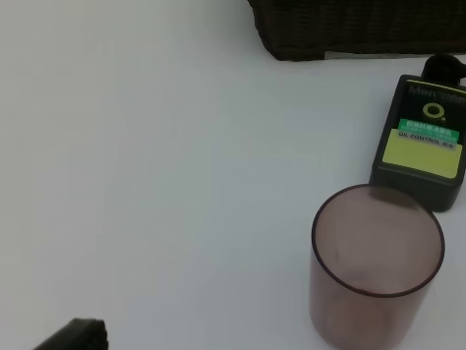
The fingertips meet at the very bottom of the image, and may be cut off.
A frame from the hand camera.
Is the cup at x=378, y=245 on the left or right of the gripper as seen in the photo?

right

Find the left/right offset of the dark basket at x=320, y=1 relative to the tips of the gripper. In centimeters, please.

right by 2.3 cm

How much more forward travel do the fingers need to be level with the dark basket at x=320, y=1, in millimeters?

393 mm

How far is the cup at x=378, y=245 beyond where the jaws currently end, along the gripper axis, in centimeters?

21.8 cm

